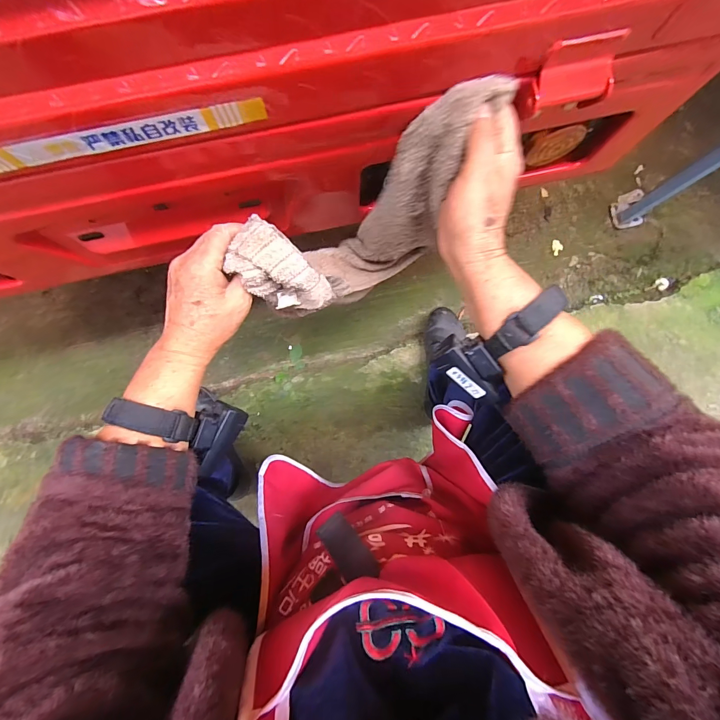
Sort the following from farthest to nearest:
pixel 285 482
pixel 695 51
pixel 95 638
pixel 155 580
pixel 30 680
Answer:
1. pixel 285 482
2. pixel 695 51
3. pixel 155 580
4. pixel 95 638
5. pixel 30 680

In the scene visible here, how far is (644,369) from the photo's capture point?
26.6 cm

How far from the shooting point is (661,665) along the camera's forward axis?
130 mm

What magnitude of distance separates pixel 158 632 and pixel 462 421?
0.382 meters

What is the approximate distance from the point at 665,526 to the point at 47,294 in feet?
3.937

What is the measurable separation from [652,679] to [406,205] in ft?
1.225

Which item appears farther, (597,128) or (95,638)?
(597,128)

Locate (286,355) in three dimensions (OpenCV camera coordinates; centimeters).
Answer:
(-18.4, -1.2, 89.0)

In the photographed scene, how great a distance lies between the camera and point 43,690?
18.4 cm

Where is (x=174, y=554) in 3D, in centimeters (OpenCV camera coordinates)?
(-14.9, 15.7, 28.5)

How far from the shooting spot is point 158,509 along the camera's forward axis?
27.6cm

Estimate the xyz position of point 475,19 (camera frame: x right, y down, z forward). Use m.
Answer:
(0.075, -0.221, 0.230)

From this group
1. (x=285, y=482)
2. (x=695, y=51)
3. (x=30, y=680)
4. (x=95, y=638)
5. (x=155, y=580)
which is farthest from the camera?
(x=285, y=482)

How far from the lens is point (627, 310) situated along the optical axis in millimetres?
844

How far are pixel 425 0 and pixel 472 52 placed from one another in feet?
0.200

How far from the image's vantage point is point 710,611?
151mm

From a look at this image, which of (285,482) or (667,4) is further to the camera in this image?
(285,482)

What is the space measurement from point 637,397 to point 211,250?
0.355 meters

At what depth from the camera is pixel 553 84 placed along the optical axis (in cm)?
28.2

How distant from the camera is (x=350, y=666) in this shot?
0.636ft

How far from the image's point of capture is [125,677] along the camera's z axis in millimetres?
204

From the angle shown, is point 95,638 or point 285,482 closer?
point 95,638

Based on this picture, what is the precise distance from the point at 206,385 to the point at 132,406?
0.594 metres
